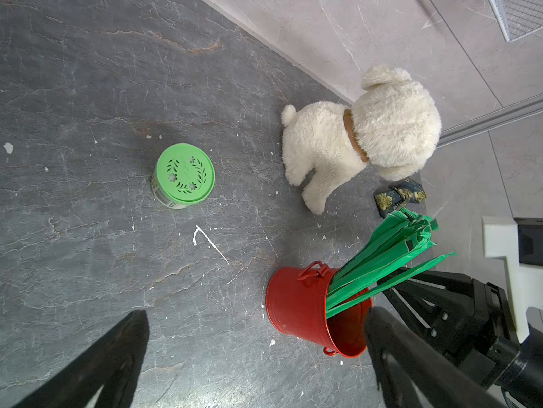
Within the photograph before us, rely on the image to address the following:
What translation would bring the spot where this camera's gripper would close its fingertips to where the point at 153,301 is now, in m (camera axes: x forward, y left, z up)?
(0.159, 0.129, -0.057)

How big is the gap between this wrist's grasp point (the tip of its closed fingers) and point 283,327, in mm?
256

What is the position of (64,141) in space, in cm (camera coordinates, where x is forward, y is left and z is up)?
(22.9, 22.3, 6.3)

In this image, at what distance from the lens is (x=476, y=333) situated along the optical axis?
0.217 m

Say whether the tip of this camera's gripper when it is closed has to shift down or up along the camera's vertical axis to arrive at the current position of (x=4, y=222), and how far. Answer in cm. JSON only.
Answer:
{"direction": "up", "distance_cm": 3.1}

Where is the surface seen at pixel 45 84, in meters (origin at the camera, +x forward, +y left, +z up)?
(0.227, 0.245, 0.121)

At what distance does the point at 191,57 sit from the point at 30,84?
0.667 ft

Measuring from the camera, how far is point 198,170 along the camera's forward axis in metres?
0.264

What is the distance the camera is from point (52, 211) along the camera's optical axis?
214 mm

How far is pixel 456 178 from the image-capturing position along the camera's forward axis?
78.8cm

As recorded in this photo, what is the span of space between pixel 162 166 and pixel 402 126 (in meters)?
0.303

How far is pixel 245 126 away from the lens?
0.383 metres

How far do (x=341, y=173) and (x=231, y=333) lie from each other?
27.6 cm

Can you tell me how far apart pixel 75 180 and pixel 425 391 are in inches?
12.14

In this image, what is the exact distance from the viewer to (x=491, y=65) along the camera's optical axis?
1.862 feet

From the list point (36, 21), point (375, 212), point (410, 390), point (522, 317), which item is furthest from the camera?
point (375, 212)

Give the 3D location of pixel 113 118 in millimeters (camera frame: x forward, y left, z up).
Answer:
(261, 192, 97)

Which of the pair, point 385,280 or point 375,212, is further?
point 375,212

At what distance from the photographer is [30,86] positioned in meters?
0.219

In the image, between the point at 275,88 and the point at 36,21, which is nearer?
the point at 36,21

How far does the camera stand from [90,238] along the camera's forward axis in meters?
0.229

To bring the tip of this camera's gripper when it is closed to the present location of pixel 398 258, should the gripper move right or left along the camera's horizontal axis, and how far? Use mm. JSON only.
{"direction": "right", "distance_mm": 119}

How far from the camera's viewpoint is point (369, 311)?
10.0 centimetres

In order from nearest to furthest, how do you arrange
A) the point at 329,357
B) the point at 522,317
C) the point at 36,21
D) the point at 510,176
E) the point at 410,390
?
the point at 410,390, the point at 522,317, the point at 36,21, the point at 329,357, the point at 510,176

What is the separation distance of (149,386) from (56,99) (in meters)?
0.307

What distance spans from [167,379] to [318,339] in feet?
0.569
